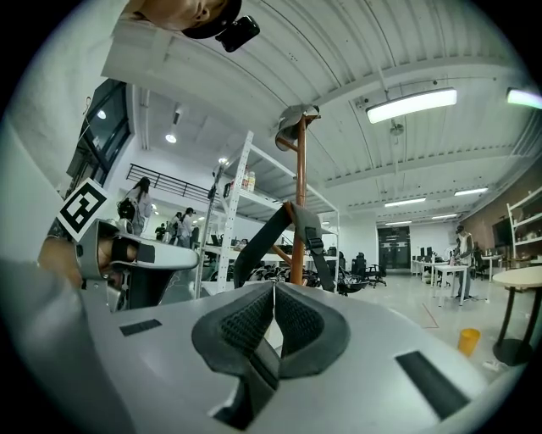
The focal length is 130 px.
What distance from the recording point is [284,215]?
0.322 meters

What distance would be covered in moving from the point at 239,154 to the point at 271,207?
1.870 ft

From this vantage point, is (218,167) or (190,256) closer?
(190,256)

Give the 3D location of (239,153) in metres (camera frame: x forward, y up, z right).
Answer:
(1.061, 0.598, -0.306)

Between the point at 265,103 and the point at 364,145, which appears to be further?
the point at 364,145

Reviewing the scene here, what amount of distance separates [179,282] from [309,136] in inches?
136.38

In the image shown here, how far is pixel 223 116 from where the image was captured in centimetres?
150.0

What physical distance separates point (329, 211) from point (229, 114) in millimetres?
2317

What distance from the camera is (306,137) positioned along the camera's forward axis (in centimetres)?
193.3

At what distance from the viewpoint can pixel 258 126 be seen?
1757 millimetres

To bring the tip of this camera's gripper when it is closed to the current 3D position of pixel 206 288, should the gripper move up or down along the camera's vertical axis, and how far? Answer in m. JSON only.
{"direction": "down", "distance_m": 0.558}

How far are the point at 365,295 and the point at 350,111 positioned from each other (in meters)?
4.133

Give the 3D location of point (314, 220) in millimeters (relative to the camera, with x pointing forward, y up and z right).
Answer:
(307, -5, 103)

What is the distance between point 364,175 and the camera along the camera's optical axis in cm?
249.2

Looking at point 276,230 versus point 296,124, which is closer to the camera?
point 276,230

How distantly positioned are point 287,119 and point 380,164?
9.539 feet

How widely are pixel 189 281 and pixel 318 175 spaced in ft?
12.130

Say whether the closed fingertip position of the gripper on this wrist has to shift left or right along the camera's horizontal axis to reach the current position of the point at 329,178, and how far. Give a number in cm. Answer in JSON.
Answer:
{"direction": "right", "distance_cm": 144.6}

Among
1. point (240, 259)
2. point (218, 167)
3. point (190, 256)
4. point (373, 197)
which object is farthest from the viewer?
point (373, 197)

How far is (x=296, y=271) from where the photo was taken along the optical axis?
0.326 metres

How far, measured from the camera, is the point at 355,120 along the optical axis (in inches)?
55.68

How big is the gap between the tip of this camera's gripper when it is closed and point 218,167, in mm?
1502

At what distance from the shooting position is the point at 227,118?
153.2 centimetres

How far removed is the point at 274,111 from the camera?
1.525 m

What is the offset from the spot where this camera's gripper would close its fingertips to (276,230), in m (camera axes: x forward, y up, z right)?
(0.217, 0.022, 0.016)

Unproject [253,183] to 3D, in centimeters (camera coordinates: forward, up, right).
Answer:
(96.3, 27.5, -15.0)

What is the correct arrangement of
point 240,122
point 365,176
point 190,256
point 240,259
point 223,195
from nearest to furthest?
1. point 190,256
2. point 240,259
3. point 223,195
4. point 240,122
5. point 365,176
